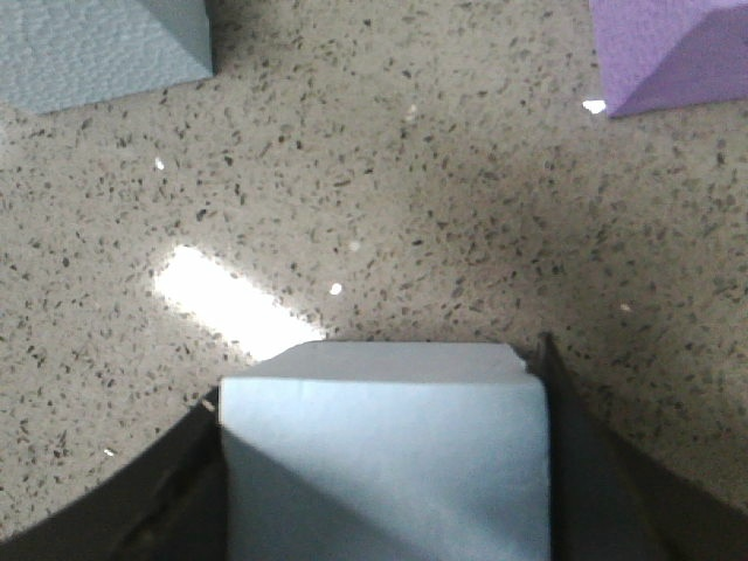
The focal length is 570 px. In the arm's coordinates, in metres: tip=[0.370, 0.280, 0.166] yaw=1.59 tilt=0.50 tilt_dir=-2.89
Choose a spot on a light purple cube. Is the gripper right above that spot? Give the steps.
Light purple cube: pixel (671, 53)
Spot straight below the gripper: (385, 425)
Gap right in the picture ≈ 0.060 m
Gap up in the picture ≈ 0.075 m
Picture right, in the arm's axes = (cos(yaw), sin(yaw)) = (cos(1.59), sin(1.59)) = (-0.019, 1.000)
Picture up, in the arm's axes = (-sin(yaw), cos(yaw)) = (-1.000, -0.019)
Move = gap right × picture right + gap up × picture up = 0.060 × (-0.019, 1.000) + 0.075 × (-1.000, -0.019) = (-0.076, 0.059) m
Target = tip + move = (0.370, 0.280) + (-0.076, 0.059) = (0.294, 0.339) m
Length of the move = √((-0.076)² + 0.059²) = 0.096 m
Lined up (within 0.02 m)? 0.096 ≥ 0.02, so no
